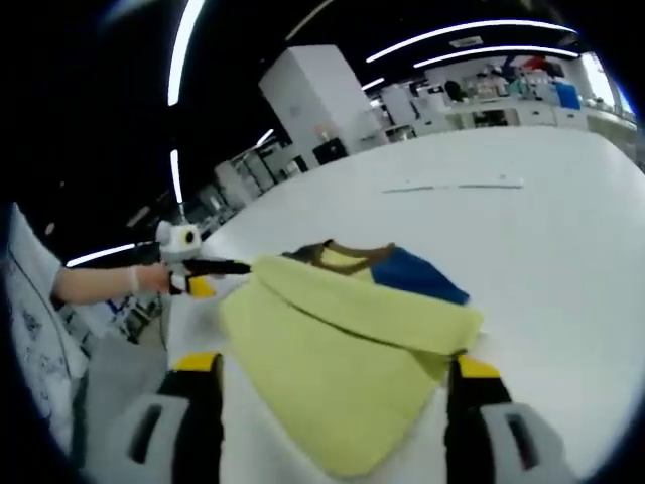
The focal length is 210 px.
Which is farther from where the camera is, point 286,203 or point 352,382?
point 286,203

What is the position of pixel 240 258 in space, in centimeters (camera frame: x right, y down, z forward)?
(-24.8, -0.1, 53.3)

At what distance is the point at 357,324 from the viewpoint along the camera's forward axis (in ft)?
0.578

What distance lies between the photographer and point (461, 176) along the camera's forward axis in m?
0.311

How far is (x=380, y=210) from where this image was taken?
1.149 feet

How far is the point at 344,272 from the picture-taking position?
0.247 m

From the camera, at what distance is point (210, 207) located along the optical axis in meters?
4.973

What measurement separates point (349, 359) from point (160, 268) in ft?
1.285

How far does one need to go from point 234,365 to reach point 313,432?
14.6cm

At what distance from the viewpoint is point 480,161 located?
1.062 feet

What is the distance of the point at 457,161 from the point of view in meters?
0.372

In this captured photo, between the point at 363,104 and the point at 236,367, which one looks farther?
the point at 363,104

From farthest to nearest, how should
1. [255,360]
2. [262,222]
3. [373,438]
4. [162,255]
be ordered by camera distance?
1. [262,222]
2. [162,255]
3. [255,360]
4. [373,438]

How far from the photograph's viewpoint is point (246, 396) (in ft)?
0.547

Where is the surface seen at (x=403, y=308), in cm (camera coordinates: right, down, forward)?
(5.7, 3.9, 16.1)

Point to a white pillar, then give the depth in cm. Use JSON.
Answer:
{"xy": [323, 100], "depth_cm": 220.4}

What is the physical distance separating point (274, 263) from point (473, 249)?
0.285 meters

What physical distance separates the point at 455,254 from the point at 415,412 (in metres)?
0.156
